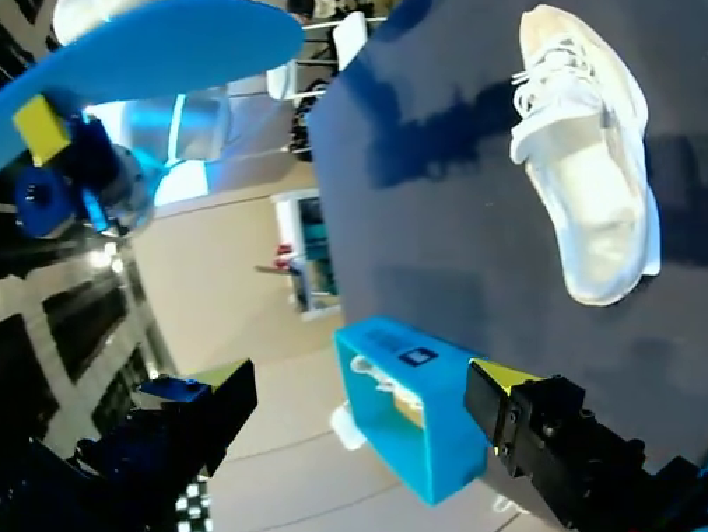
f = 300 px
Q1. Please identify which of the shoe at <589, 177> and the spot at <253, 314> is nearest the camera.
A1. shoe at <589, 177>

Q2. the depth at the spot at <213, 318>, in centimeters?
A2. 229.9

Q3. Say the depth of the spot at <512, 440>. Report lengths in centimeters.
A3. 6.1

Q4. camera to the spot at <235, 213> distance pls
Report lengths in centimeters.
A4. 214.4

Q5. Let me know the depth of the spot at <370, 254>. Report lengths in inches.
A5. 28.9

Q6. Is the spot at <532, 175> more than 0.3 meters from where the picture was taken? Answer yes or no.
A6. no

